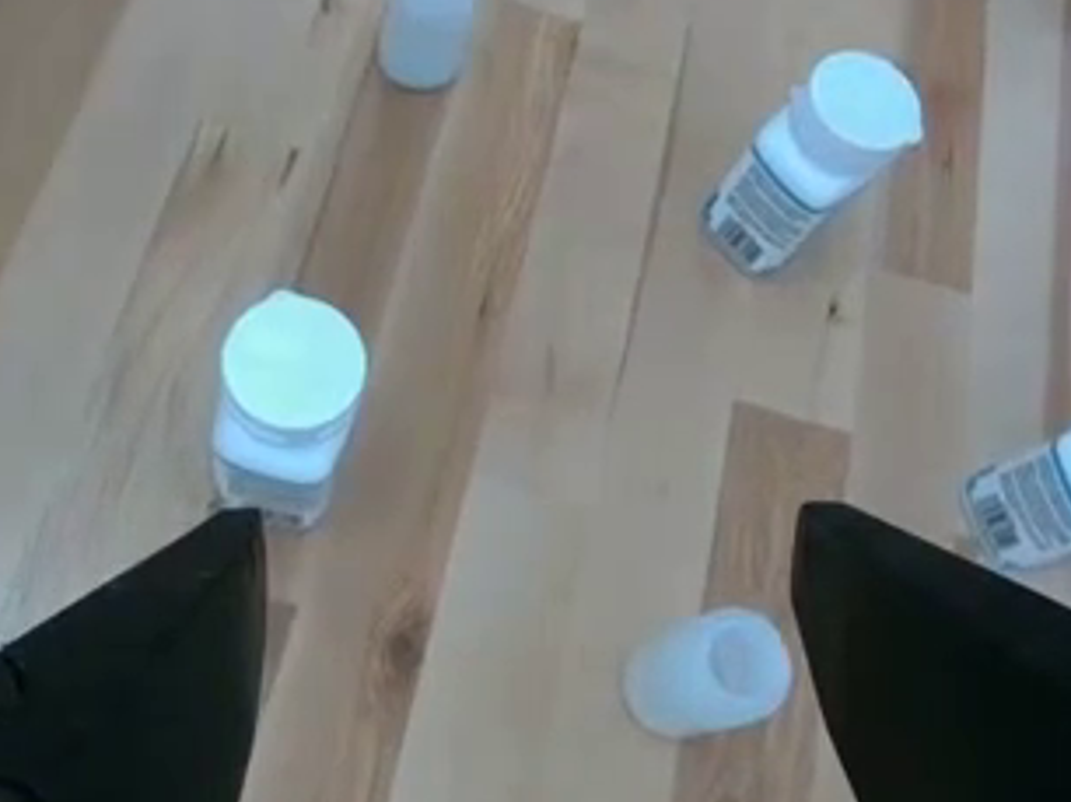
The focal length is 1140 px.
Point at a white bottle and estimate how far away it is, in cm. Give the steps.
Location: (831, 138)
Edges: (716, 239), (901, 73)
Apparent size = √((901 − 716)² + (239 − 73)²) = 249 px
Actual size ≈ 8.7 cm
Depth = focal length × actual size ÷ apparent size = 1140 × 8.7 ÷ 249 = 39.8 cm
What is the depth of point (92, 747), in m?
0.07
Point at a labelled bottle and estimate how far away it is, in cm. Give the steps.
Location: (295, 362)
Edges: (221, 388), (352, 427)
Apparent size = √((352 − 221)² + (427 − 388)²) = 137 px
Actual size ≈ 3.6 cm
Depth = focal length × actual size ÷ apparent size = 1140 × 3.6 ÷ 137 = 30.0 cm
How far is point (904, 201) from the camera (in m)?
0.46
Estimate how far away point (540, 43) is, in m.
0.47
